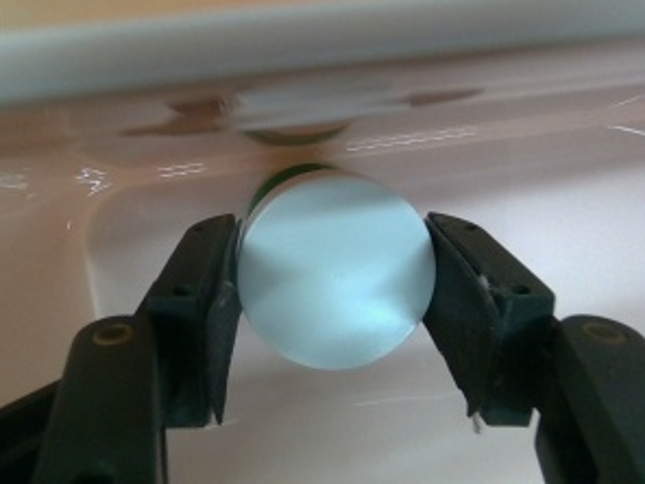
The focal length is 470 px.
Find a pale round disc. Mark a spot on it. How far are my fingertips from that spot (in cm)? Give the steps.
Where the fingertips would meet: at (326, 254), depth: about 11.4 cm
Pale round disc: at (334, 256), depth: about 9.2 cm
Ahead = object depth - fingertip depth = 9.2 - 11.4 = -2.2 cm
Right of the fingertips: about 0.0 cm
Down from the fingertips: about -0.1 cm
Straight-line distance = sqrt(ahead^2 + right^2 + down^2) = sqrt((-2.2)^2 + 0.0^2 + (-0.1)^2) = 2.2 cm
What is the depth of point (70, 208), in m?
0.141
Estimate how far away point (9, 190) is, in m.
0.140
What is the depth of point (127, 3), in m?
0.132
